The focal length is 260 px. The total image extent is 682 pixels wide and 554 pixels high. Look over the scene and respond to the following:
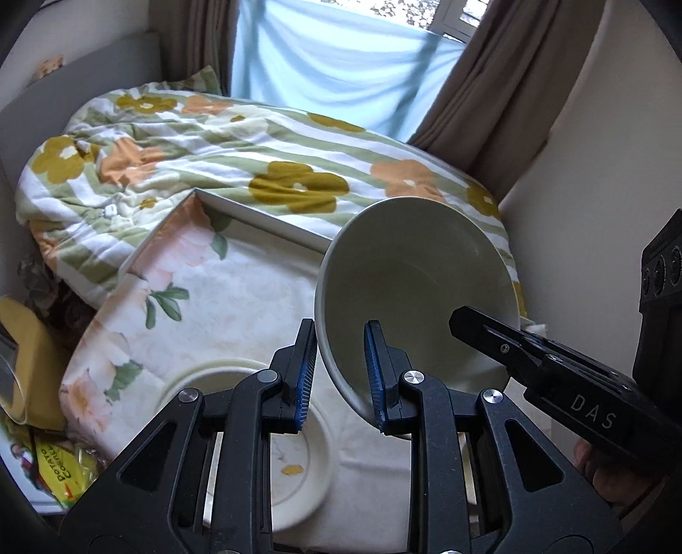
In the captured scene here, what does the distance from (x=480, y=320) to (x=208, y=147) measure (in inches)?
37.36

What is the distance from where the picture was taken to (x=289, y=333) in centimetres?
31.0

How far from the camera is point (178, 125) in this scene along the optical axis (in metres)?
0.757

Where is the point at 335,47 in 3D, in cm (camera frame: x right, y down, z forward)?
(-3.0, -108.5, 100.9)

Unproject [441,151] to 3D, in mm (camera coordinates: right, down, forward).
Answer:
(499, -548, 1164)

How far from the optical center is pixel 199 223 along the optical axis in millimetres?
370

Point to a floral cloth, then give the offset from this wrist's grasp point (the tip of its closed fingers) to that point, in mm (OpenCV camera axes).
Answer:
[222, 290], offset (-155, 4, 187)

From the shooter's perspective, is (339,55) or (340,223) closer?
(340,223)

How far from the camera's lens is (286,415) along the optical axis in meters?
0.064

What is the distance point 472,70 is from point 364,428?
1.301 metres

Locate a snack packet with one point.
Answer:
(64, 468)

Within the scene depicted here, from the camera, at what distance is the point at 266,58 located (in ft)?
3.549

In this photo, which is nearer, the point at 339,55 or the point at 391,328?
the point at 391,328

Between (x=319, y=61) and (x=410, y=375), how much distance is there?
1.478 meters

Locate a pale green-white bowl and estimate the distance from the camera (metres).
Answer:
[408, 277], 0.151 metres

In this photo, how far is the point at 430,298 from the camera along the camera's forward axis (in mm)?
153

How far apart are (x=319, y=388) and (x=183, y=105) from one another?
124.5 centimetres

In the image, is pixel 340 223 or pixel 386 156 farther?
pixel 386 156

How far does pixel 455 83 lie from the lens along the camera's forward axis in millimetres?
900

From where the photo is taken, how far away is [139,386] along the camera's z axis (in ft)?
0.688
